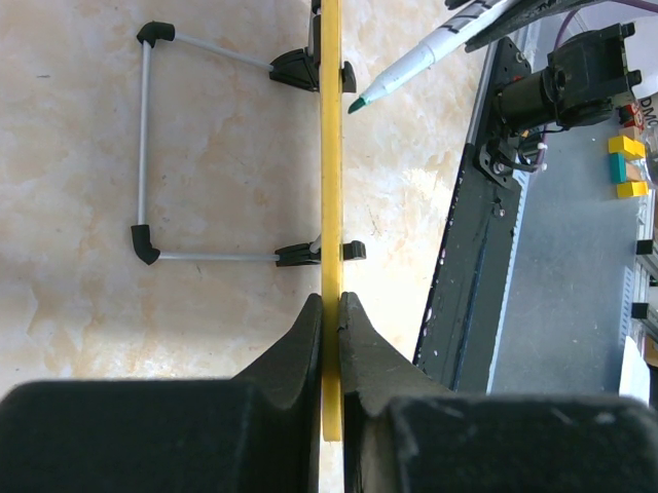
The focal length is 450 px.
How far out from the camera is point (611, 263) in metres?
0.75

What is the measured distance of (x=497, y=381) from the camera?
0.51 m

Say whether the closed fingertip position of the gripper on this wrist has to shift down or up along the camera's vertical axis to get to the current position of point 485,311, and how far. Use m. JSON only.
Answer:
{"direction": "down", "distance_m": 0.055}

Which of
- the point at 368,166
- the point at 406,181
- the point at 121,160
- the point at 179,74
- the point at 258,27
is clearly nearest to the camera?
the point at 121,160

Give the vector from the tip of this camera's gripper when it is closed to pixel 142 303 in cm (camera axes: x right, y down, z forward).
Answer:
(-11.8, 1.6, 12.9)

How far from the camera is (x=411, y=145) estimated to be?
0.45 metres

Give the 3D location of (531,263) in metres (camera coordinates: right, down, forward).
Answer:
(0.265, 0.022, 0.578)

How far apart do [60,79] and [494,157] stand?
446mm

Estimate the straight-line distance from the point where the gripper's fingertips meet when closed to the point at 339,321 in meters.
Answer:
0.03

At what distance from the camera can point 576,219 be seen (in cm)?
67.4

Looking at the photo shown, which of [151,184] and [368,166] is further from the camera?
[368,166]

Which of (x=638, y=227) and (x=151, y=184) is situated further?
(x=638, y=227)

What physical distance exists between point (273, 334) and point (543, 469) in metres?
0.32

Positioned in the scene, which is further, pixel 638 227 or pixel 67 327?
pixel 638 227

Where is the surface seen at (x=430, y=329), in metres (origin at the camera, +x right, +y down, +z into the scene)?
(0.102, 0.083, 0.446)

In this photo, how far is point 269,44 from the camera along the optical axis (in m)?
0.35

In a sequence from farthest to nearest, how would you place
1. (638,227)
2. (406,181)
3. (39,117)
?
(638,227) > (406,181) > (39,117)

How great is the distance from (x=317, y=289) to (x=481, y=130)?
300 millimetres

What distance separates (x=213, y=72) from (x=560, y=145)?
553 millimetres

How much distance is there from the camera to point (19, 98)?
0.25 metres

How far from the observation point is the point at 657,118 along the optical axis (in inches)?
32.87

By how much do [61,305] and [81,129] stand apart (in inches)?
4.09

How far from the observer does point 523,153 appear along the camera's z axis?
56.2 cm

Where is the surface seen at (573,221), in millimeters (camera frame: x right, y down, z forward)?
(372, -38, 669)

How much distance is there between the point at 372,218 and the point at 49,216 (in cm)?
25.4

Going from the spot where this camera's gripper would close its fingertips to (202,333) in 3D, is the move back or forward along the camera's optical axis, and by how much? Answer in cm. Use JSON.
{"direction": "forward", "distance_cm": 15.1}

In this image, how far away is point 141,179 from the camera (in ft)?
0.93
